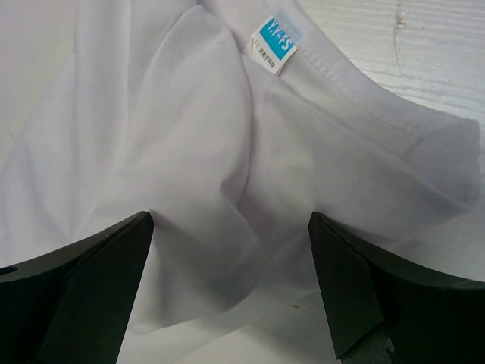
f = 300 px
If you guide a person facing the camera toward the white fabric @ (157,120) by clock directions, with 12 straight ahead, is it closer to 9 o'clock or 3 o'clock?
3 o'clock
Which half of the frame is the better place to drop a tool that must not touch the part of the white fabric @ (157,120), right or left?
Right
